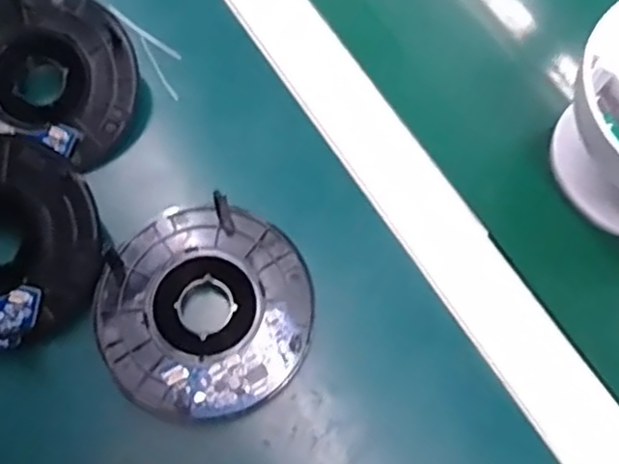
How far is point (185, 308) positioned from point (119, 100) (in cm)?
12.1

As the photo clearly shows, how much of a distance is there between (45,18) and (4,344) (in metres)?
0.171

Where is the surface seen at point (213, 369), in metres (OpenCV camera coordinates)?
(-0.043, 0.062, 0.297)

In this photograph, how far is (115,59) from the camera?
35.1cm

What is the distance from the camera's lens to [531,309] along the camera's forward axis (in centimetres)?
34.0

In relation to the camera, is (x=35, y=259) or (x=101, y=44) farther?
(x=101, y=44)

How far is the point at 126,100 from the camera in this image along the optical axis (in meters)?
0.354

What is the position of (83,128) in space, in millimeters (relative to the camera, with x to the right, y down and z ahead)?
(-121, -55, 348)

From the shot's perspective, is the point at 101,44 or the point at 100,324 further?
the point at 101,44

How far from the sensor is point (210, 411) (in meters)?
0.292

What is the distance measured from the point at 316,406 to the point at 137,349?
0.090m

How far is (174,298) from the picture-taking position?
0.318 meters

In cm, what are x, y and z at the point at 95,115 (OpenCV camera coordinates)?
(-11.6, -6.3, 35.1)

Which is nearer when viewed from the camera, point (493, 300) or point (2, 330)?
point (2, 330)

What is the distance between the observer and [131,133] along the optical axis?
0.365 meters

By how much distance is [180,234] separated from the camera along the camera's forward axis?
1.073 ft

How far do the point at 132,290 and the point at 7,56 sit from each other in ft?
0.479

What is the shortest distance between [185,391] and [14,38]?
207 mm

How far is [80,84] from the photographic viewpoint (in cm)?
35.1

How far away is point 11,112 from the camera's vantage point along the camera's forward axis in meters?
0.349

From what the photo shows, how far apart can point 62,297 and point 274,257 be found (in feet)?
0.342
